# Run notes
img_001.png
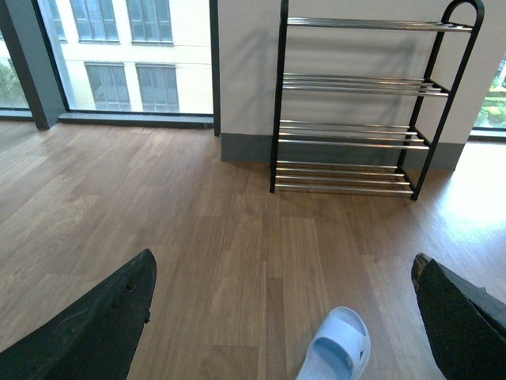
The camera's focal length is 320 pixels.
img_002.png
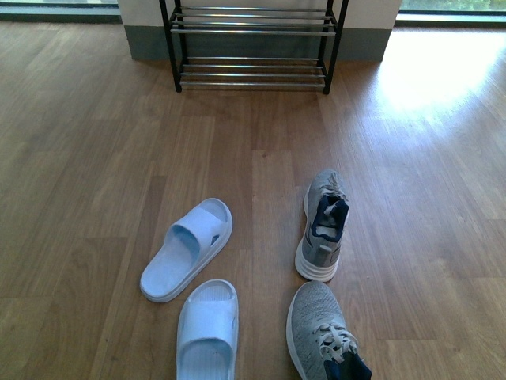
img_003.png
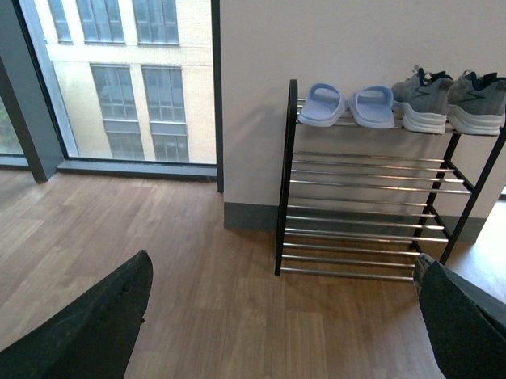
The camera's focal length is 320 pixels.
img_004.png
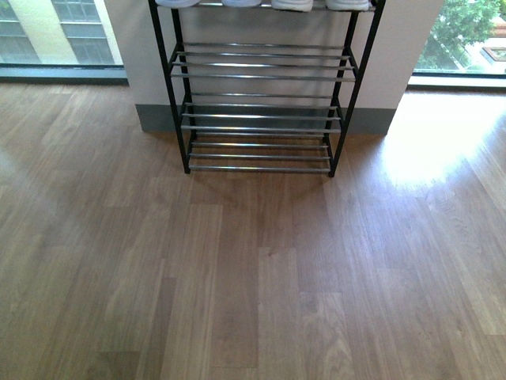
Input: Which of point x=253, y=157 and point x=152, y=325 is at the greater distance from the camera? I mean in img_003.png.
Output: Point x=253, y=157
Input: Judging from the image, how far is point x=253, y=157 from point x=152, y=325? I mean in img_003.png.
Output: 0.583 m
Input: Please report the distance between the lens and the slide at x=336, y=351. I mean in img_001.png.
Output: 0.557 m
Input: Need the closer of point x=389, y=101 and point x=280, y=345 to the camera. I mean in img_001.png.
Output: Point x=280, y=345
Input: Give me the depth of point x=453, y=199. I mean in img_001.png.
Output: 1.010 m
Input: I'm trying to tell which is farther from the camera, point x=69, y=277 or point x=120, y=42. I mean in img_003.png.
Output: Point x=120, y=42
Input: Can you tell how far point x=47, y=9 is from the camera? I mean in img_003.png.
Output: 1.372 m
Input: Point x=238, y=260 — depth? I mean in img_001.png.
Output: 0.797 m
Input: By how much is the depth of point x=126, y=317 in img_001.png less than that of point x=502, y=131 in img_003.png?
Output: 0.677 m
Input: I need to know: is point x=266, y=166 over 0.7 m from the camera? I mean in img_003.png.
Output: Yes
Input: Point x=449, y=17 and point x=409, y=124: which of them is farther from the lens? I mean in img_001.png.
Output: Point x=409, y=124
